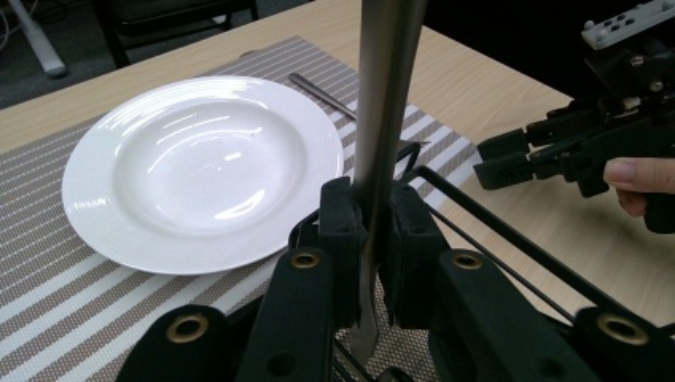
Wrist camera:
The true width of the white plate is 20.5 cm.
The depth of the white plate is 30.3 cm.
